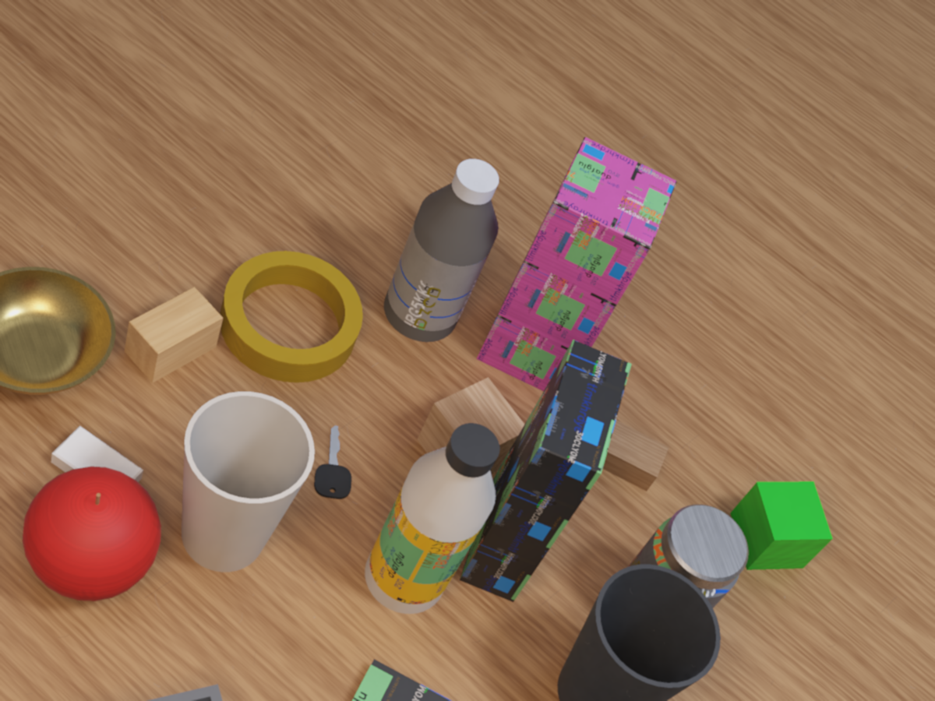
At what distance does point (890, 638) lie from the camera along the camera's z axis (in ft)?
3.568

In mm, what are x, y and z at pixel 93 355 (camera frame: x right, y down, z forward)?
(-259, 4, 1023)

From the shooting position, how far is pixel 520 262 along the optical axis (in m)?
1.200

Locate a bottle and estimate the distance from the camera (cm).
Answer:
(444, 255), 104.4 cm

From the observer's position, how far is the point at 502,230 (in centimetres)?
121.4

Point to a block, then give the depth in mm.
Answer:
[173, 334], 1022 mm

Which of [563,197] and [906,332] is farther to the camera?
[906,332]

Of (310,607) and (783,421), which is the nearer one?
(310,607)

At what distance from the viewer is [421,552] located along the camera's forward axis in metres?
0.924

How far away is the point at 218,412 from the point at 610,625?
29.4 centimetres

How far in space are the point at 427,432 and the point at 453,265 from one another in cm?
12.1

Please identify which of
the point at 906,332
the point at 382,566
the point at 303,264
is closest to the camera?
the point at 382,566

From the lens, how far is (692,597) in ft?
3.071

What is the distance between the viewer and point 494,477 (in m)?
1.066

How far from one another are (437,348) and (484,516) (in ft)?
0.808

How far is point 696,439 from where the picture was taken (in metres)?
1.144

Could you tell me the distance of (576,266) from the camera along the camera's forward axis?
3.347ft

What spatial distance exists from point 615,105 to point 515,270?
236 mm

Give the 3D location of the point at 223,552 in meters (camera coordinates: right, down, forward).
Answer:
(-0.155, 0.129, 0.942)
